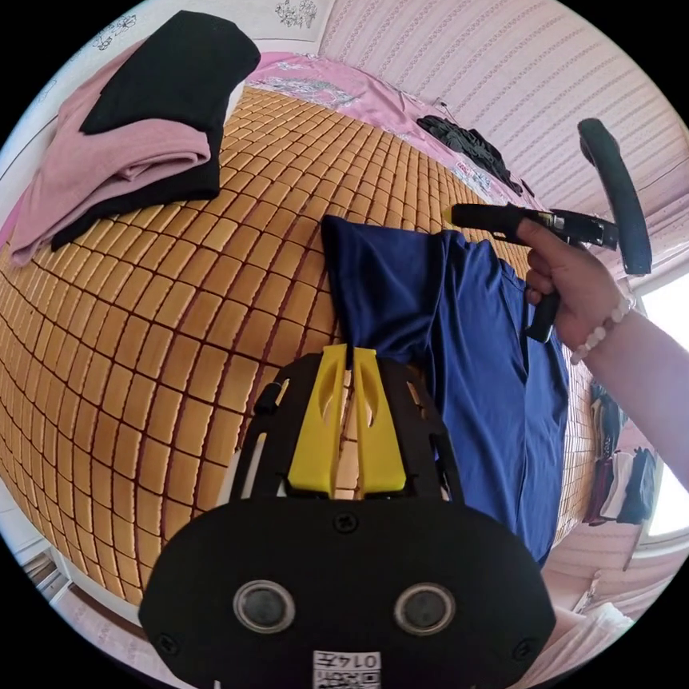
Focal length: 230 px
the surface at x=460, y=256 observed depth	31.5 cm
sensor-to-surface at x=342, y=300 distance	23.0 cm
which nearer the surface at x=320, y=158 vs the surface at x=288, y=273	the surface at x=288, y=273
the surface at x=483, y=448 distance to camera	24.8 cm
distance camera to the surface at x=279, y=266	22.1 cm
